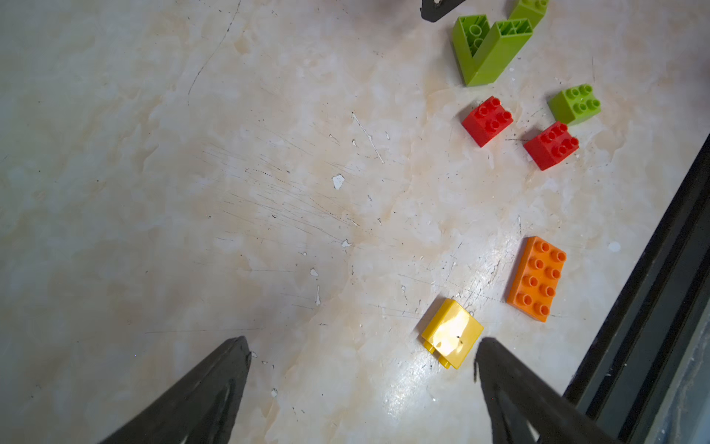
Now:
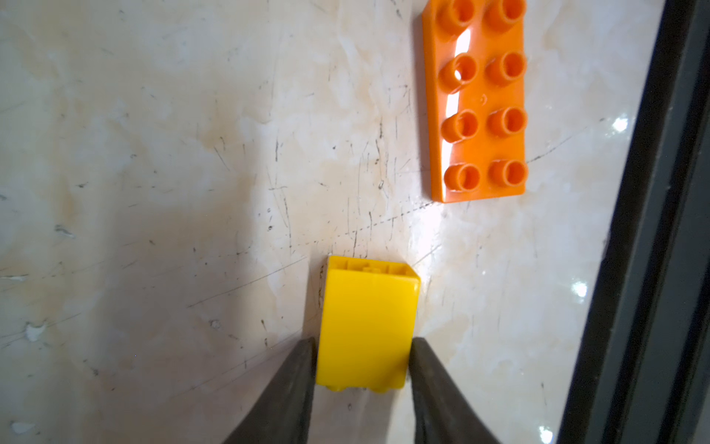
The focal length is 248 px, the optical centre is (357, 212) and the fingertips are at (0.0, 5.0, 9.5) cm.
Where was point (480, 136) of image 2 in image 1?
[536, 289]
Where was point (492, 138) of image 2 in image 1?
[540, 293]
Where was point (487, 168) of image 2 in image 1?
[534, 302]
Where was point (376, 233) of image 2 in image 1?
[479, 298]
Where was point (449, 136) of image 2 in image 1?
[524, 281]
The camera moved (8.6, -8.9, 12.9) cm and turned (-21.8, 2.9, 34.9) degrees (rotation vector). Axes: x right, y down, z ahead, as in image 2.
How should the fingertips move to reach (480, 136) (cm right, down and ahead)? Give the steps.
Match in image 1: (536, 289)
Lens distortion: small, but non-square pixels can throw off triangulation
Depth ≈ 8.5 cm
Right of the camera ≈ 4.2 cm
Down from the camera ≈ -2.4 cm
Offset = (right, down, depth) - fingertips = (4.2, -2.4, 8.5) - (0.0, 5.0, 9.5) = (4.2, -7.4, -1.0) cm
If I closed now, would that point be between the fingertips? no
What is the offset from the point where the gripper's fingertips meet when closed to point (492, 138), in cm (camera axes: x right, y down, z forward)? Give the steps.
Match in image 1: (540, 293)
Lens distortion: small, but non-square pixels can throw off triangulation
Depth ≈ 8.5 cm
Right of the camera = (x - centre x) * depth / focal length = (492 - 357) * 8.5 / 248 = 4.6 cm
Down from the camera = (y - centre y) * depth / focal length = (138 - 212) * 8.5 / 248 = -2.5 cm
Offset = (right, down, depth) - fingertips = (4.6, -2.5, 8.5) - (0.0, 5.0, 9.5) = (4.6, -7.5, -1.0) cm
If I closed now, would that point be between the fingertips? no
